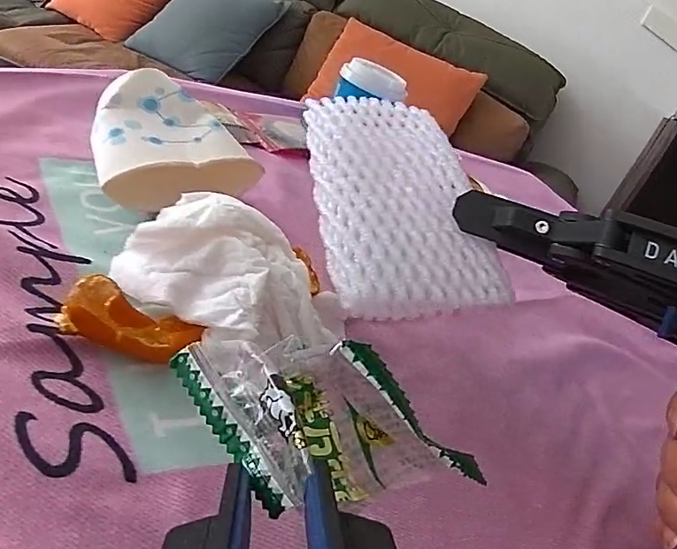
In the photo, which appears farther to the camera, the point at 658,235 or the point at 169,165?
the point at 169,165

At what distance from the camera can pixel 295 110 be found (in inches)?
18.31

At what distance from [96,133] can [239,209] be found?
107mm

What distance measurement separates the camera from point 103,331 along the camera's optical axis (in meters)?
0.170

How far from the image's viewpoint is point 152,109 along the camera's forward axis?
272mm

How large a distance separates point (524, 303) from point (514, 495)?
0.184 metres

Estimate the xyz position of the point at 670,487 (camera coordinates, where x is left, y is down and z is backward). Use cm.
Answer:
(-13.6, 7.9, -17.7)

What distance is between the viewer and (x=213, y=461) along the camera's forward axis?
0.164 meters

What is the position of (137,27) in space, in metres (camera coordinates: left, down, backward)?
(0.623, -0.824, -1.565)

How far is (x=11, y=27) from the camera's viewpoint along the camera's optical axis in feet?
4.441

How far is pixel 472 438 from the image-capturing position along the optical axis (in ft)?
0.768

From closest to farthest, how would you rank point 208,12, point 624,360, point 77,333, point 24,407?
1. point 24,407
2. point 77,333
3. point 624,360
4. point 208,12

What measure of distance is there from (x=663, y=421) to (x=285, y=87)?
4.823ft

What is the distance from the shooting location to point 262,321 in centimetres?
19.0

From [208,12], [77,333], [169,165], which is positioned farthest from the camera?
[208,12]

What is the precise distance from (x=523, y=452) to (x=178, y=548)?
20.4cm

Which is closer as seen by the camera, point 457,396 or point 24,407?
point 24,407

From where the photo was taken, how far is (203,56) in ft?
4.703

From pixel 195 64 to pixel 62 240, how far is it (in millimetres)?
1369

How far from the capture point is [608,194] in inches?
63.64

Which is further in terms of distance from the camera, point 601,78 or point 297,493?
point 601,78

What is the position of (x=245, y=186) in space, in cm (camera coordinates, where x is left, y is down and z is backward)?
(5.0, -4.9, -29.1)

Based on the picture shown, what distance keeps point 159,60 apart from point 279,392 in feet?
5.074
